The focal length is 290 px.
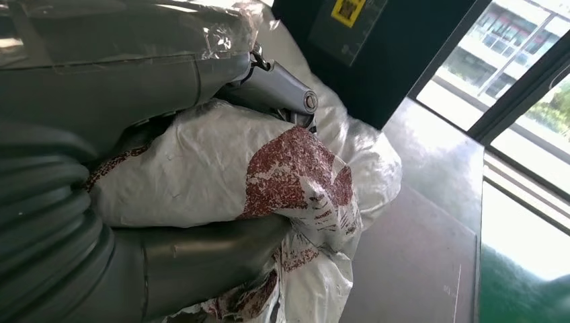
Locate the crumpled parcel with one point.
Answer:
[268, 175]

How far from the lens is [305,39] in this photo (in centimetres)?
31.0
